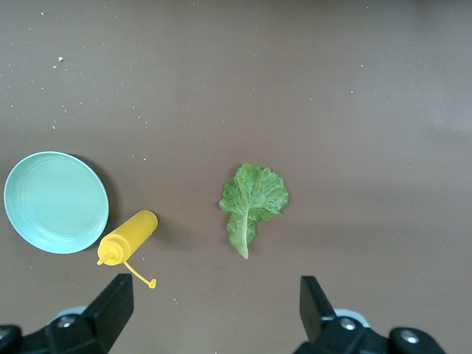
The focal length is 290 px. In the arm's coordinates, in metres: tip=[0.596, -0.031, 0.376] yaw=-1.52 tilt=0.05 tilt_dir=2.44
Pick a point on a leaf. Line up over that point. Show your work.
Leaf: pixel (256, 193)
Where the gripper would land: (237, 180)
Offset right in the image ≈ 0.034 m
Offset up in the image ≈ -0.025 m
Image right, in the arm's axes = (cos(yaw), sin(yaw)) = (cos(-1.52), sin(-1.52)) = (0.051, -0.999)
Image up, in the arm's axes = (-sin(yaw), cos(yaw)) = (0.999, 0.051)
Move = offset right × image right + offset up × image up = 0.034 × (0.051, -0.999) + (-0.025) × (0.999, 0.051) = (-0.023, -0.035) m
New position = tip + move = (0.596, -0.031) + (-0.023, -0.035) = (0.573, -0.066) m
Length of the move = √((-0.023)² + (-0.035)²) = 0.042 m
Lined up already (within 0.02 m)? 0.042 ≥ 0.02, so no
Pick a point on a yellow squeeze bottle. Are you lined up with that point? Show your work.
Yellow squeeze bottle: pixel (120, 243)
Where the gripper would land: (237, 180)
Offset right in the image ≈ -0.166 m
Offset up in the image ≈ -0.071 m
Image right, in the arm's axes = (cos(yaw), sin(yaw)) = (cos(-1.52), sin(-1.52)) = (0.051, -0.999)
Image up, in the arm's axes = (-sin(yaw), cos(yaw)) = (0.999, 0.051)
Move = offset right × image right + offset up × image up = -0.166 × (0.051, -0.999) + (-0.071) × (0.999, 0.051) = (-0.079, 0.162) m
New position = tip + move = (0.596, -0.031) + (-0.079, 0.162) = (0.517, 0.131) m
Length of the move = √((-0.079)² + 0.162²) = 0.180 m
Lined up (within 0.02 m)? 0.180 ≥ 0.02, so no
